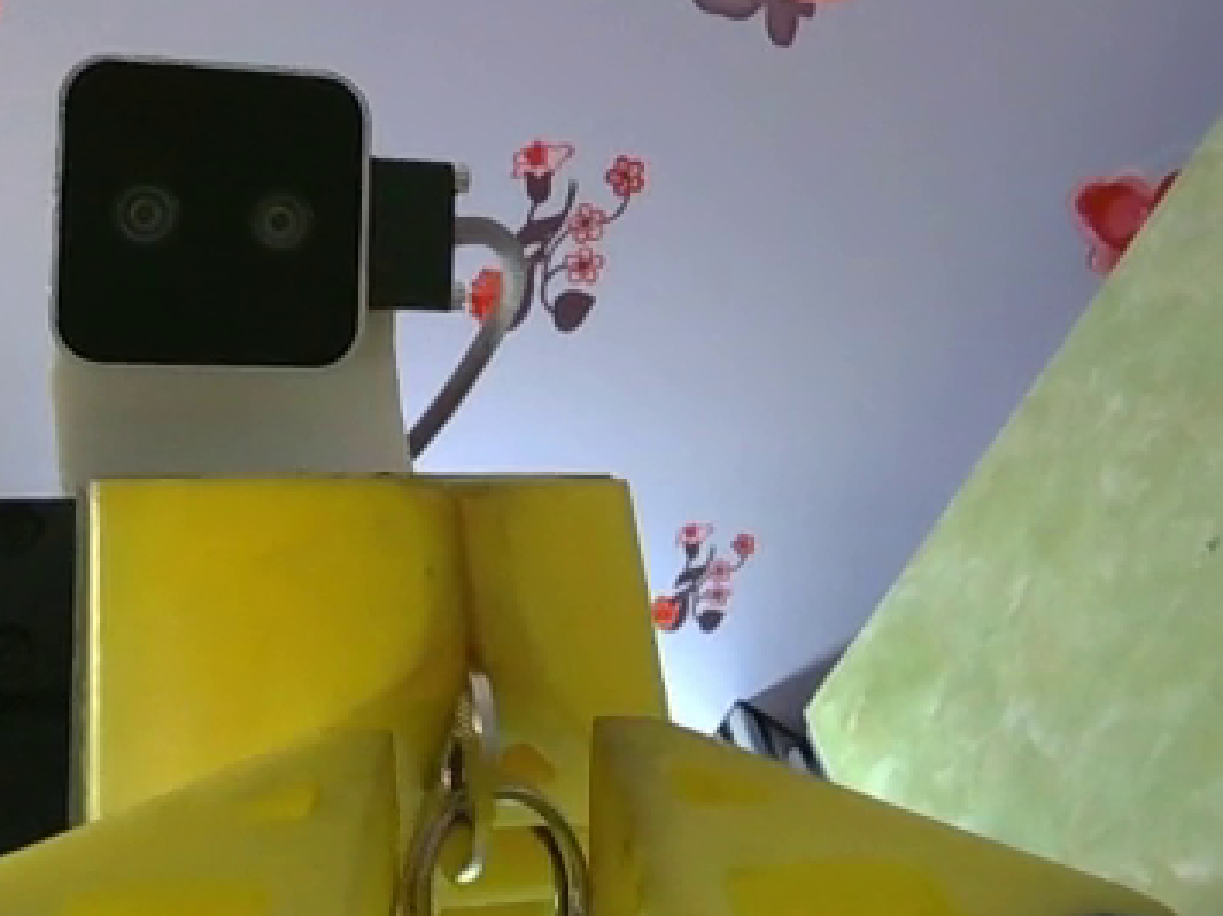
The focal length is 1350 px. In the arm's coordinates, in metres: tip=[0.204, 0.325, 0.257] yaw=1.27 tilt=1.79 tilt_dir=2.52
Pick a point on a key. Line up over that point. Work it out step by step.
Key: pixel (466, 748)
Going straight down, the gripper lands at: (493, 786)
Offset right in the image ≈ 0.000 m
Offset up in the image ≈ 0.002 m
Image right, in the arm's axes = (cos(yaw), sin(yaw)) = (cos(1.27), sin(1.27)) = (0.296, 0.955)
Image up, in the arm's axes = (-sin(yaw), cos(yaw)) = (-0.955, 0.296)
Move = offset right · image right + offset up · image up = 0.000 · (0.296, 0.955) + 0.002 · (-0.955, 0.296) = (-0.002, 0.001) m
Goal = tip + move = (0.204, 0.325) + (-0.002, 0.001) = (0.202, 0.326) m
Length of the move = √((-0.002)² + 0.001²) = 0.002 m
Lined up before the move (within 0.02 m)? 0.002 < 0.02, so yes
